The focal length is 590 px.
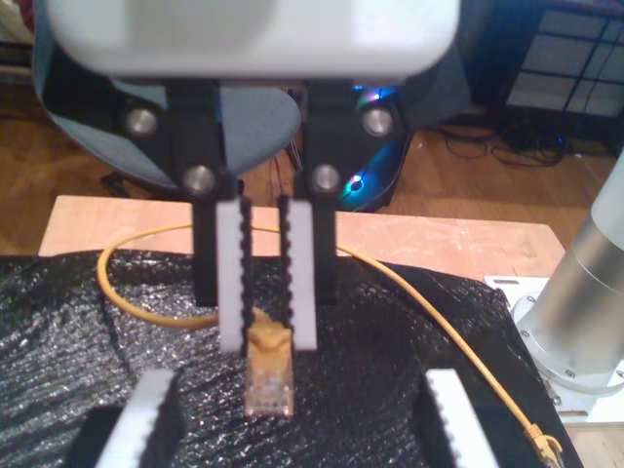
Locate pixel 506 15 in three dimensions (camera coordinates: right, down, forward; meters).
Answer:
(0.774, -0.895, 2.404)

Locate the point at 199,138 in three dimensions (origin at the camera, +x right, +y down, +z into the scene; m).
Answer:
(-0.026, -0.023, 0.136)

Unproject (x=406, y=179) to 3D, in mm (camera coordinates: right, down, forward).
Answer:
(356, -225, 2282)

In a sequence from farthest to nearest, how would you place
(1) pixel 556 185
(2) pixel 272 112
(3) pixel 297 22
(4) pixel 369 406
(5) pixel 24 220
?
(1) pixel 556 185, (5) pixel 24 220, (2) pixel 272 112, (4) pixel 369 406, (3) pixel 297 22

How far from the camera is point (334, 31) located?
0.11m

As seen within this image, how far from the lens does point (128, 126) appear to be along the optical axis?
0.457 feet

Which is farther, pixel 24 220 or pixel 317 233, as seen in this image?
pixel 24 220

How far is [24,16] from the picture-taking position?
179.2 centimetres

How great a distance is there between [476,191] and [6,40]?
183.0 cm

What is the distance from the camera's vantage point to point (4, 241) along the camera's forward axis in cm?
176.1

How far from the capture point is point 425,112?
145 mm

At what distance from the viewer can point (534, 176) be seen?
8.104ft

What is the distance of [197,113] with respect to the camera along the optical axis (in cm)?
13.4

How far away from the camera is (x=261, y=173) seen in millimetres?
2172

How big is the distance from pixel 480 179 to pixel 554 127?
0.65m

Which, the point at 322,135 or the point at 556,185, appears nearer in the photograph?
the point at 322,135

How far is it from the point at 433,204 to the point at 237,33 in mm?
2135

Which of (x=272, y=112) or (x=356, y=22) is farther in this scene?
(x=272, y=112)

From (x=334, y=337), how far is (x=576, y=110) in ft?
8.57

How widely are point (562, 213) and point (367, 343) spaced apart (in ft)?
6.73

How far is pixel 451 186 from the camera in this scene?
230.6cm

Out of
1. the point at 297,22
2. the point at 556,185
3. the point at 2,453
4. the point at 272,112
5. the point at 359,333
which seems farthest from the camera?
the point at 556,185

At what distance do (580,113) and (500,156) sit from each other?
504 millimetres
